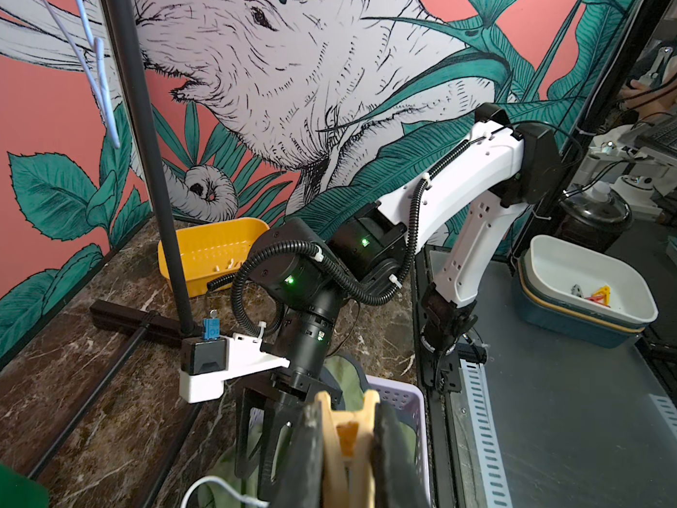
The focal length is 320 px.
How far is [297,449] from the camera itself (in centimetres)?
7.8

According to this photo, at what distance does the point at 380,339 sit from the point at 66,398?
21.42 inches

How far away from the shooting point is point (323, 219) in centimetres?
92.7

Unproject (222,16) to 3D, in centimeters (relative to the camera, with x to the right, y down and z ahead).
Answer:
(-24.0, -46.2, 65.0)

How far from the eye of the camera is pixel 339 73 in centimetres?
68.1

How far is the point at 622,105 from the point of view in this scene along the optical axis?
0.64 m

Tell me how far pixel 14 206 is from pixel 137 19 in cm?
43.4

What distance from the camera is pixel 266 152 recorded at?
2.695 ft

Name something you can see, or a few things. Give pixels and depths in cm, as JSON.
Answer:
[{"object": "tan clothespin", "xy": [348, 449], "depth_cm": 9.8}]

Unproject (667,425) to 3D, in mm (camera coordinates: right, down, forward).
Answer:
(611, 296, 619)

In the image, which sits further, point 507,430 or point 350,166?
point 350,166

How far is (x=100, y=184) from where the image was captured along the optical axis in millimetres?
725

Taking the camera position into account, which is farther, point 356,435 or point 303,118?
point 303,118

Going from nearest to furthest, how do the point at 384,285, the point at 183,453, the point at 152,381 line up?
the point at 384,285
the point at 183,453
the point at 152,381

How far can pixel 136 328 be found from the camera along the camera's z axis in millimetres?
611

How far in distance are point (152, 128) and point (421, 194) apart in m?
0.32

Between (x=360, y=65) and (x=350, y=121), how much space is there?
0.11m

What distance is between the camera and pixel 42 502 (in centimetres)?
41.5
